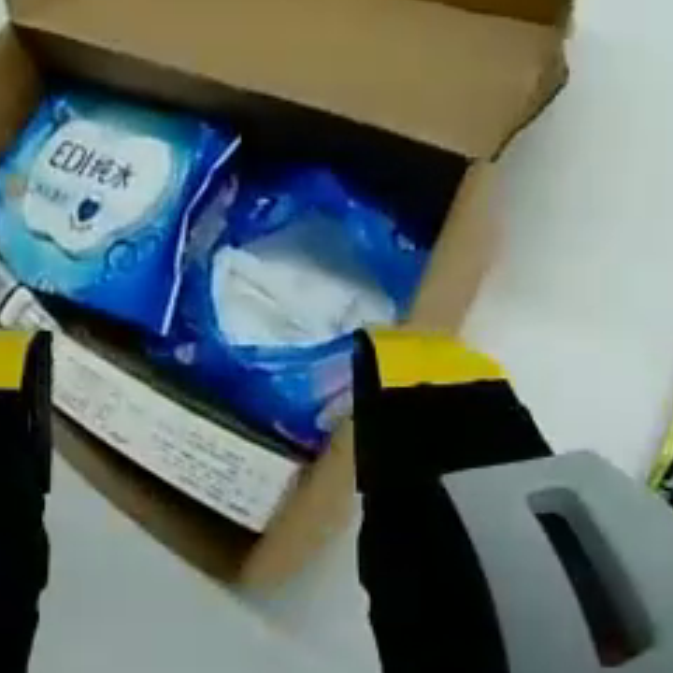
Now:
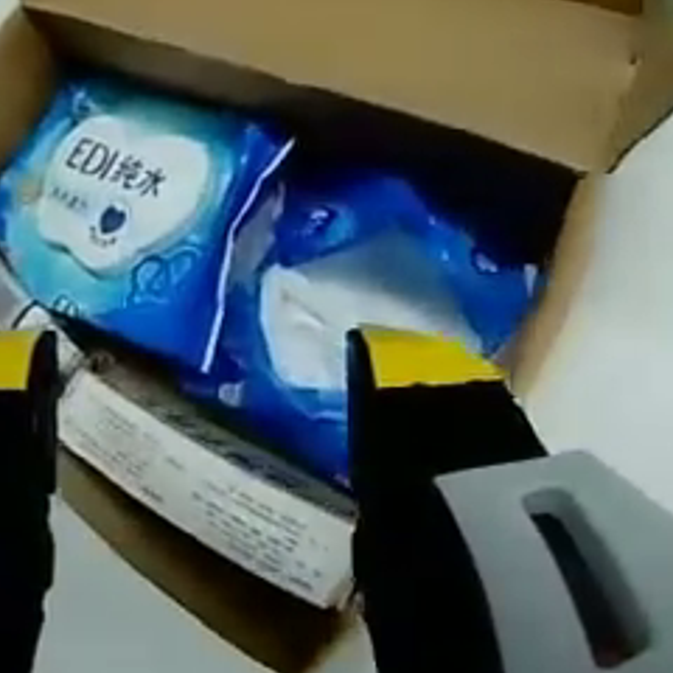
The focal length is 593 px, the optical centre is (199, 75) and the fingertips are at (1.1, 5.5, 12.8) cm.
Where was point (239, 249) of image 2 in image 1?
[196, 233]
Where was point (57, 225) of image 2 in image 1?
[41, 216]
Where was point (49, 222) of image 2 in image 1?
[33, 214]
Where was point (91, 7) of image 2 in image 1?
[72, 24]
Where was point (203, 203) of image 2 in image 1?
[165, 194]
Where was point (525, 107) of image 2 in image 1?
[439, 107]
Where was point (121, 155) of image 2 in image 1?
[97, 154]
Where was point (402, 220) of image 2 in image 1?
[324, 203]
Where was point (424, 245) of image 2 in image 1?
[343, 225]
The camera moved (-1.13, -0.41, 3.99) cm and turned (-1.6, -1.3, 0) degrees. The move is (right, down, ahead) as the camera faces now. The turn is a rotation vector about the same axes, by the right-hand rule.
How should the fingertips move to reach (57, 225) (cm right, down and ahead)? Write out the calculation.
In image 1: (41, 216)
Lens distortion: small
Corrected for the turn = (41, 216) rotated by (1.6, 1.3, 0) degrees = (56, 198)
Shift in y = 198 - 225 = -27 px
Pixels from centre = 198 - 75 = 123 px
Depth = (focal length * move down - pixels from centre * move ahead) / shift = (593 * (-0.41) - 123 * 3.99) / (-27) = (-243.13 - 490.77) / (-27) = -733.9 / (-27) = 27.2 cm
Right of the camera ≈ -6.8 cm
Down from the camera ≈ 7.2 cm
Offset = (right, down, depth) - fingertips = (-6.8, 7.2, 27.2) - (1.1, 5.5, 12.8) = (-7.9, 1.7, 14.4) cm
Between the fingers? no
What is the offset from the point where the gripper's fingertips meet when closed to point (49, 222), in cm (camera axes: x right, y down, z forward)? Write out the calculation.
In image 1: (33, 214)
Lens distortion: small
Corrected for the turn = (33, 214) rotated by (1.6, 1.3, 0) degrees = (48, 196)
Shift in y = 196 - 222 = -26 px
Pixels from centre = 196 - 75 = 121 px
Depth = (focal length * move down - pixels from centre * move ahead) / shift = (593 * (-0.41) - 121 * 3.99) / (-26) = (-243.13 - 482.79) / (-26) = -725.92 / (-26) = 27.9 cm
Right of the camera ≈ -7.4 cm
Down from the camera ≈ 7.3 cm
Offset = (right, down, depth) - fingertips = (-7.4, 7.3, 27.9) - (1.1, 5.5, 12.8) = (-8.5, 1.8, 15.1) cm
Between the fingers? no
